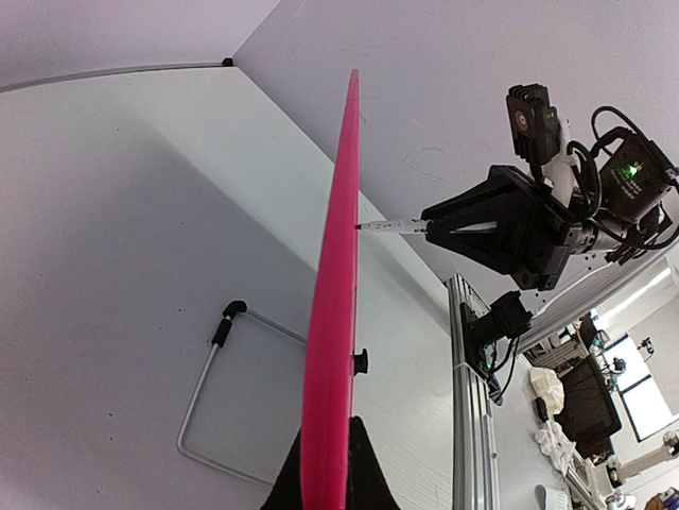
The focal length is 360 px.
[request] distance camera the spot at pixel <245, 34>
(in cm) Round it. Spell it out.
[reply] seventy centimetres
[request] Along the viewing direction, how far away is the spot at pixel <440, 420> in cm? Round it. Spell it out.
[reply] forty-seven centimetres
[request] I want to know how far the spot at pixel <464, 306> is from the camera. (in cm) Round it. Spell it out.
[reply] seventy-five centimetres
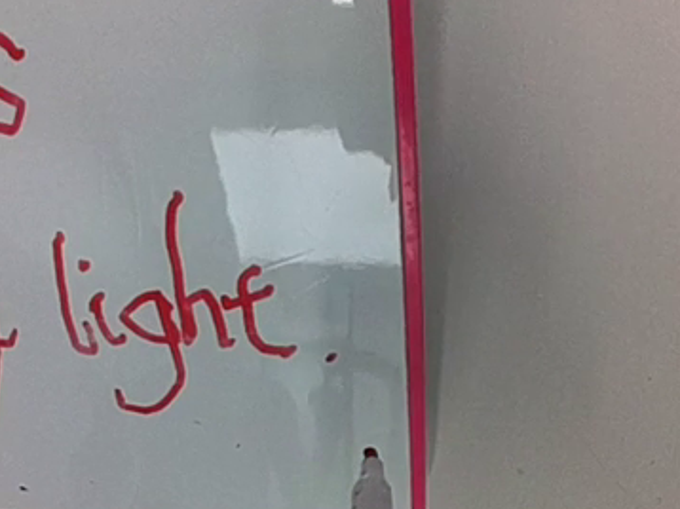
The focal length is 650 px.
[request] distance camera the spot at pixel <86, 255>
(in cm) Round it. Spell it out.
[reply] twenty-two centimetres
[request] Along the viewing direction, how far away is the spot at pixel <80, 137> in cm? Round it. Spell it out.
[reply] nineteen centimetres
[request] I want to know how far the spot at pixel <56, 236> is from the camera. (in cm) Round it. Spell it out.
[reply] twenty-one centimetres
